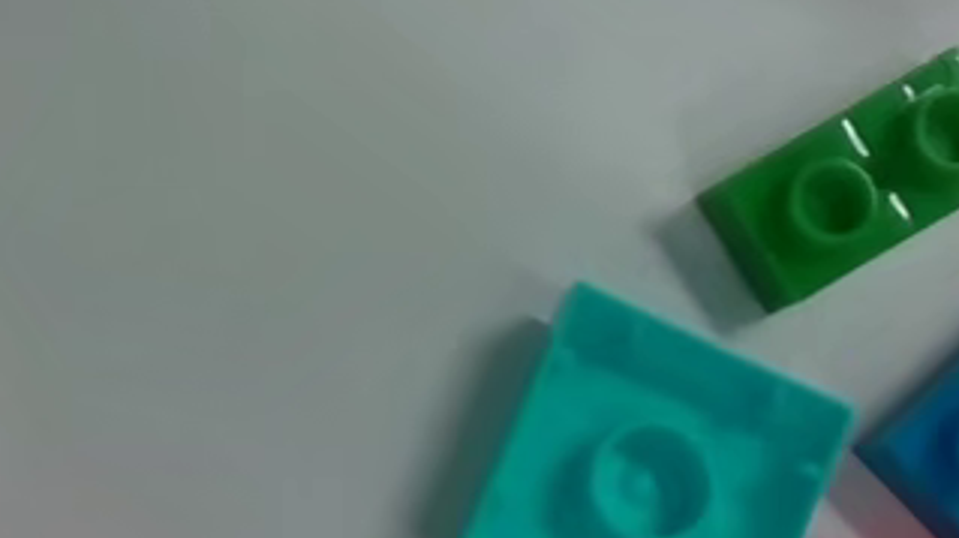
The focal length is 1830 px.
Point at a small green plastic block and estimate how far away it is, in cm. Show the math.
Location: (921, 145)
Opposite edges: (830, 121), (900, 240)
Size in the image = sqrt((900 - 830)**2 + (240 - 121)**2) = 138 px
True size ~ 1.4 cm
Distance from the camera = focal length * true size / size in the image = 1830 * 1.4 / 138 = 18.6 cm
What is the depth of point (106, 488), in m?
0.193
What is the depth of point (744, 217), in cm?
19.5
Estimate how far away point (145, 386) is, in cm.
19.6
